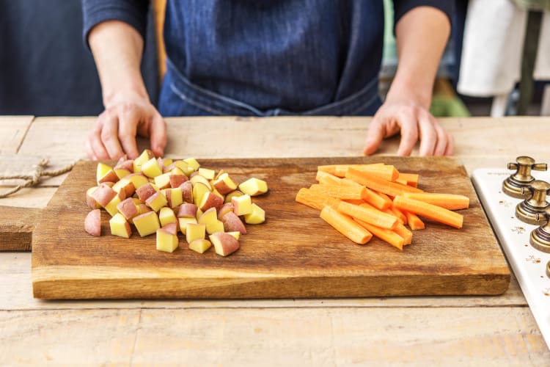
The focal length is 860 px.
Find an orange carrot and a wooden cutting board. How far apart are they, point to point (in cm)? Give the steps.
Orange carrot: pixel (379, 183), depth ~ 98.4 cm
Wooden cutting board: pixel (270, 249), depth ~ 89.5 cm
Difference in the image plane ~ 14.1 cm
Depth difference = 98.4 - 89.5 = 8.9 cm
Distance = sqrt(difference in the image plane**2 + depth difference**2) = sqrt(14.1**2 + 8.9**2) = 16.7 cm
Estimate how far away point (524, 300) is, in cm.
86.2
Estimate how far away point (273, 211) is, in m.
0.965
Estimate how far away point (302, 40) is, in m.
1.195
